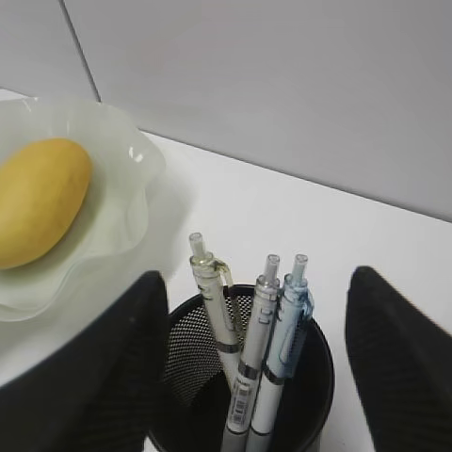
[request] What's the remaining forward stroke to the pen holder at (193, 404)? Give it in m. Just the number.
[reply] 0.10
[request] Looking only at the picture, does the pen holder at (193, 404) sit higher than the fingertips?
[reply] no
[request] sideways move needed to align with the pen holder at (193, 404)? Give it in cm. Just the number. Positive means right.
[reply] -4
